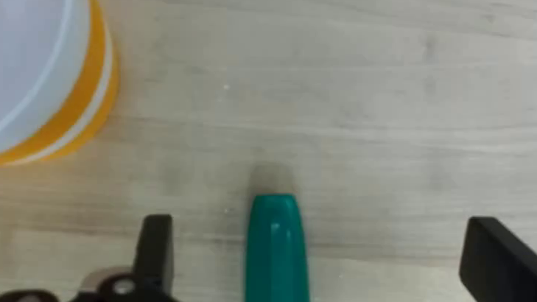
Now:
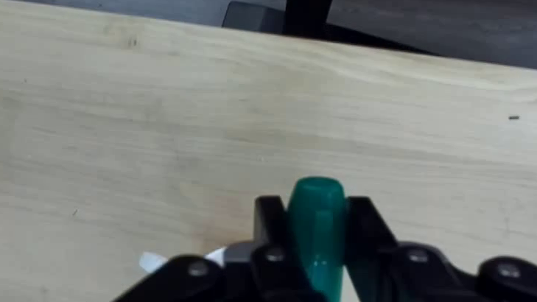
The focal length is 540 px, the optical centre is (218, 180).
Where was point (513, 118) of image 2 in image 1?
out of view
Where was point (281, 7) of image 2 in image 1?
out of view
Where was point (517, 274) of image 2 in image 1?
on the gripper
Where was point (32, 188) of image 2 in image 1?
out of view
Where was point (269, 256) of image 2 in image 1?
on the gripper
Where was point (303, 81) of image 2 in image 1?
out of view
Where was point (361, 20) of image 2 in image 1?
out of view
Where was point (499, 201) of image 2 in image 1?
out of view
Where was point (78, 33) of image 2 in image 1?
out of view
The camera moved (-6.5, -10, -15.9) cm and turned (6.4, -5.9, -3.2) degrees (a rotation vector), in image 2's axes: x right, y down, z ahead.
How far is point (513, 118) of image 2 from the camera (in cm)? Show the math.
In image 1: out of view, so can't triangulate
Estimated depth ~ 35.6 cm
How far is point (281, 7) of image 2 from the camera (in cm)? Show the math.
In image 1: out of view, so can't triangulate
Estimated depth ~ 127.8 cm
